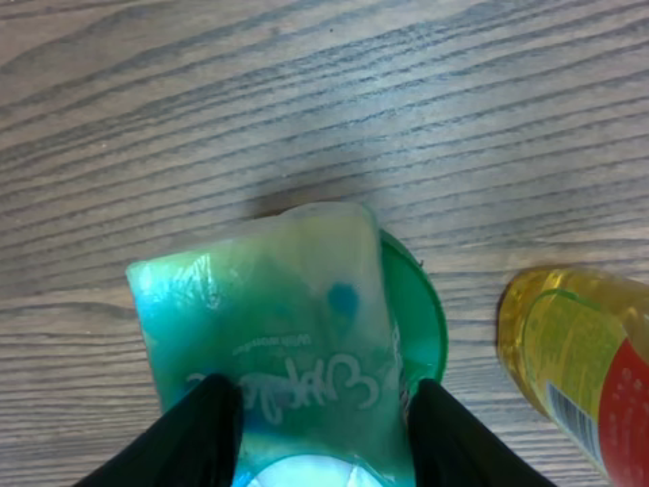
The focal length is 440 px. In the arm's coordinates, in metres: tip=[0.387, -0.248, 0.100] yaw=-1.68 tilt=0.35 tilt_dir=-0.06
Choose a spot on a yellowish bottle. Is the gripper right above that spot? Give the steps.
Yellowish bottle: pixel (630, 367)
Where the gripper would land: (315, 400)
Offset right in the picture ≈ 0.081 m
Offset up in the picture ≈ 0.000 m
Picture right, in the arm's axes = (cos(yaw), sin(yaw)) = (cos(-1.68), sin(-1.68)) = (-0.109, -0.994)
Picture up, in the arm's axes = (-sin(yaw), cos(yaw)) = (0.994, -0.109)
Move = offset right * picture right + offset up * picture up = 0.081 * (-0.109, -0.994) + 0.000 * (0.994, -0.109) = (-0.009, -0.081) m
New position = tip + move = (0.387, -0.248) + (-0.009, -0.081) = (0.378, -0.329) m
Length of the move = sqrt((-0.009)^2 + (-0.081)^2) = 0.081 m
Lined up (within 0.02 m)? 0.081 >= 0.02, so no
